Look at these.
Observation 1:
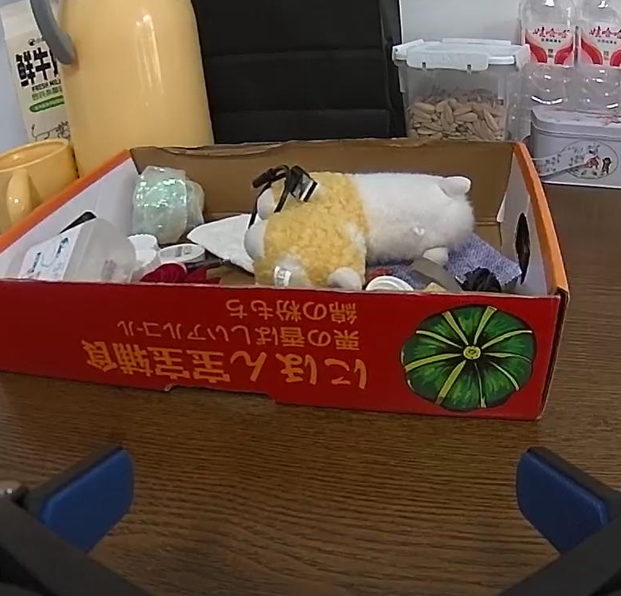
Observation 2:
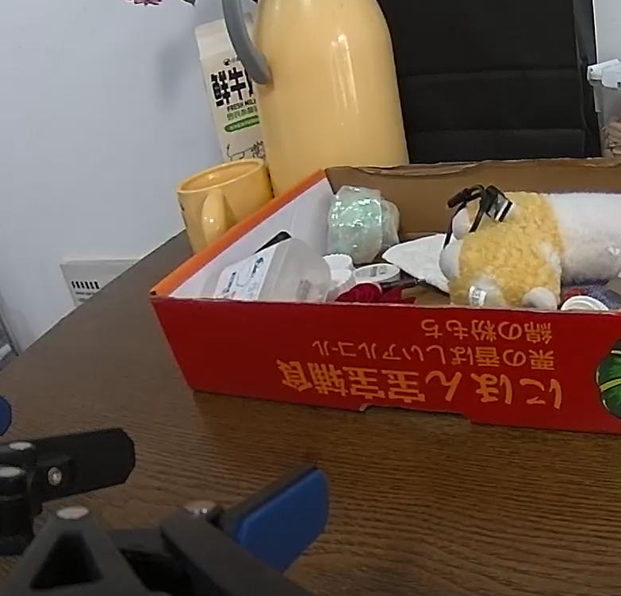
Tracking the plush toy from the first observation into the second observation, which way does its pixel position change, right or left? right
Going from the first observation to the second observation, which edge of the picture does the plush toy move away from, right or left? left
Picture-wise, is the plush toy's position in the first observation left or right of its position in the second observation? left
